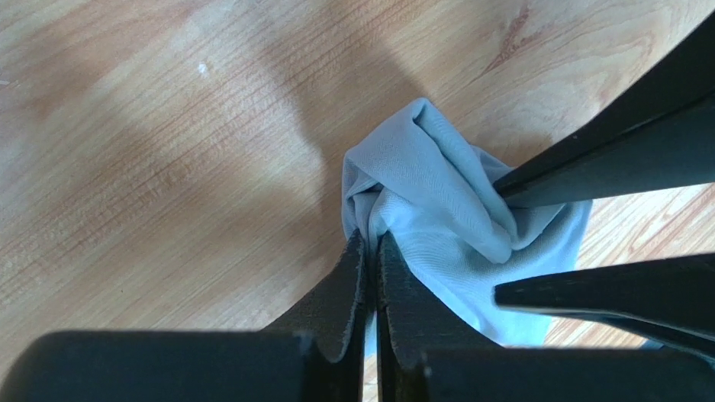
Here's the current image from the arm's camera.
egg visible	0
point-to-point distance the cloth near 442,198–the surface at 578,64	8 centimeters
